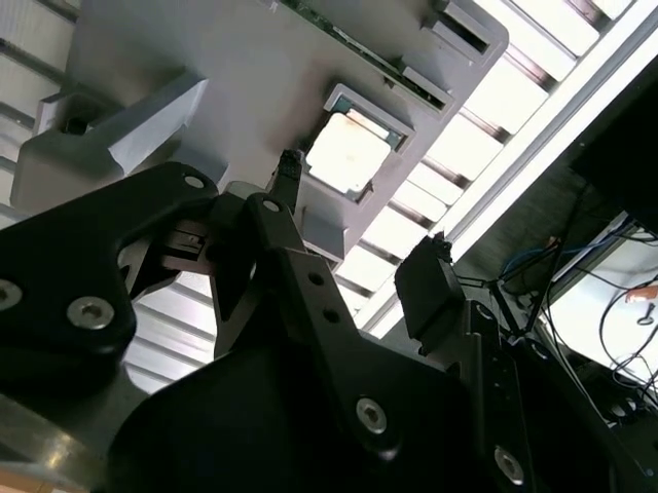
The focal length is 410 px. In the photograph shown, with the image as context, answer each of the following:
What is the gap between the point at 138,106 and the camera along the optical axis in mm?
180

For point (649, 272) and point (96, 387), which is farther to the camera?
point (649, 272)

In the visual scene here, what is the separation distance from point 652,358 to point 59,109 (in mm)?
1825

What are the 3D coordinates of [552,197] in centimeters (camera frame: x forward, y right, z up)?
(123.2, 68.5, 14.3)

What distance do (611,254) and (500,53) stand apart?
1184 mm

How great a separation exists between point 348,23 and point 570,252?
110.2 cm

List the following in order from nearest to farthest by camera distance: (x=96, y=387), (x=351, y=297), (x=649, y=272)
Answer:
(x=96, y=387) < (x=351, y=297) < (x=649, y=272)

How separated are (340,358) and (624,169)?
47.58 inches

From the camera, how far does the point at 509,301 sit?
1401 mm

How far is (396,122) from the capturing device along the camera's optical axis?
248 millimetres

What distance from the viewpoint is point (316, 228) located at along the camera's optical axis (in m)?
0.281

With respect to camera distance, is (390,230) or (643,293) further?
(643,293)

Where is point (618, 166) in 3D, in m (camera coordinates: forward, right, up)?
(1.021, 0.738, 0.197)

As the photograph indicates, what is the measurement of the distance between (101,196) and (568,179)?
4.450ft

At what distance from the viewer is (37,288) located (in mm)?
62

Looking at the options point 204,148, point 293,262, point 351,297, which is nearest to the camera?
point 293,262

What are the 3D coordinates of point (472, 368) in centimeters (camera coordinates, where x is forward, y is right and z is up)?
(8.9, 3.2, -2.7)

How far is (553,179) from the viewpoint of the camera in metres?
1.197

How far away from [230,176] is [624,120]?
118.4 cm

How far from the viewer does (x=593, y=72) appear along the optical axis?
247mm

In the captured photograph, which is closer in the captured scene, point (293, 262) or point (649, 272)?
point (293, 262)

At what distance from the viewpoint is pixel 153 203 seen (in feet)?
0.301

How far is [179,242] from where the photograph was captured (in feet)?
0.331
